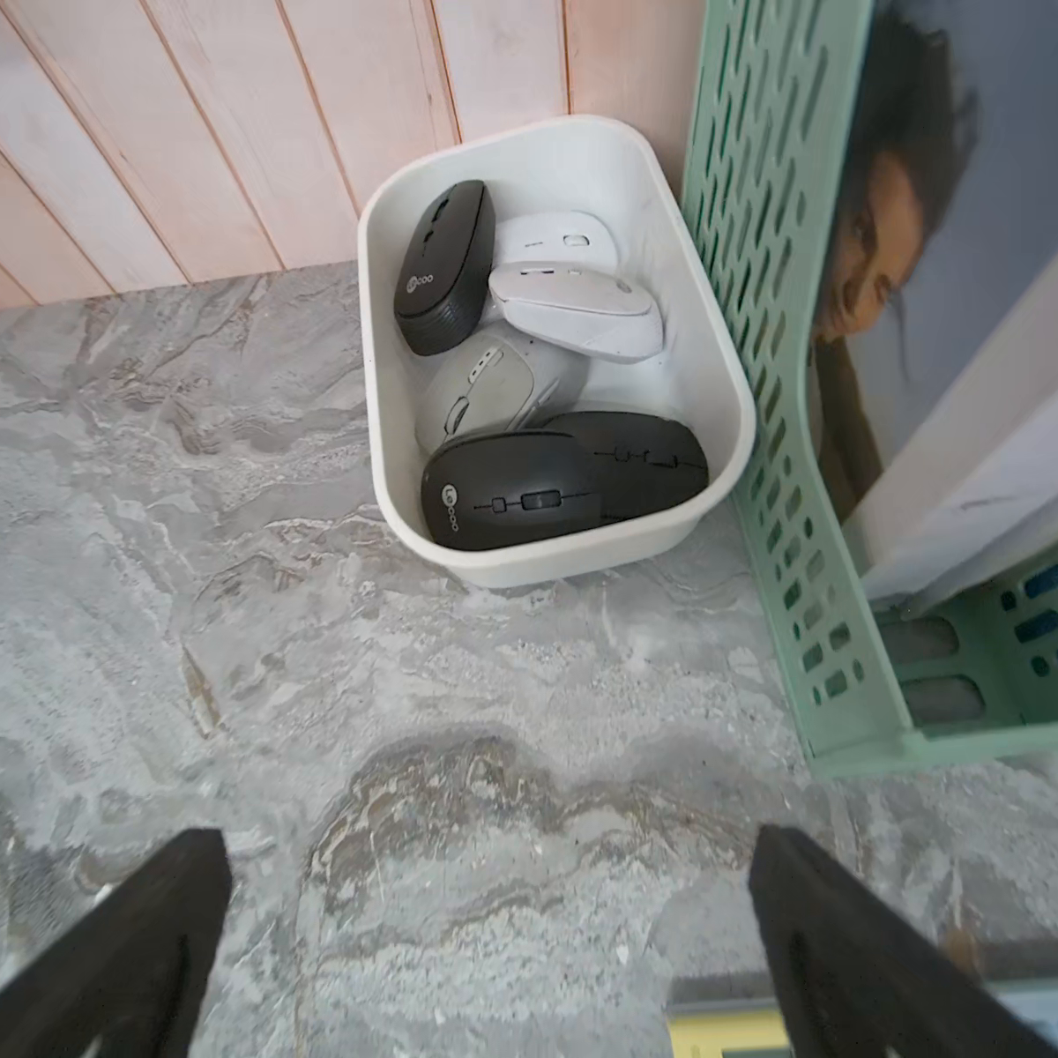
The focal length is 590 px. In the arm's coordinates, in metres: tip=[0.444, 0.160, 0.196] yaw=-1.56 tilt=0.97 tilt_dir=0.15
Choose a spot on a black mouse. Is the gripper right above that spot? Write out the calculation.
Black mouse: pixel (648, 457)
Spot straight below the gripper: (584, 863)
Offset right in the image ≈ 0.044 m
Offset up in the image ≈ 0.164 m
Image right, in the arm's axes = (cos(yaw), sin(yaw)) = (cos(-1.56), sin(-1.56)) = (0.011, -1.000)
Image up, in the arm's axes = (-sin(yaw), cos(yaw)) = (1.000, 0.011)
Move = offset right × image right + offset up × image up = 0.044 × (0.011, -1.000) + 0.164 × (1.000, 0.011) = (0.164, -0.042) m
New position = tip + move = (0.444, 0.160) + (0.164, -0.042) = (0.608, 0.118) m
Length of the move = √(0.164² + (-0.042)²) = 0.169 m
Lined up (within 0.02 m)? 0.169 ≥ 0.02, so no
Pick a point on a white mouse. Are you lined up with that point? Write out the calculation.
White mouse: pixel (571, 306)
Spot straight below the gripper: (584, 863)
Offset right in the image ≈ 0.014 m (measured parallel to the ground, though from here the point appears left of the landing spot)
Offset up in the image ≈ 0.232 m
Image right, in the arm's axes = (cos(yaw), sin(yaw)) = (cos(-1.56), sin(-1.56)) = (0.011, -1.000)
Image up, in the arm's axes = (-sin(yaw), cos(yaw)) = (1.000, 0.011)
Move = offset right × image right + offset up × image up = 0.014 × (0.011, -1.000) + 0.232 × (1.000, 0.011) = (0.232, -0.011) m
New position = tip + move = (0.444, 0.160) + (0.232, -0.011) = (0.676, 0.149) m
Length of the move = √(0.232² + (-0.011)²) = 0.232 m
Lined up (within 0.02 m)? 0.232 ≥ 0.02, so no
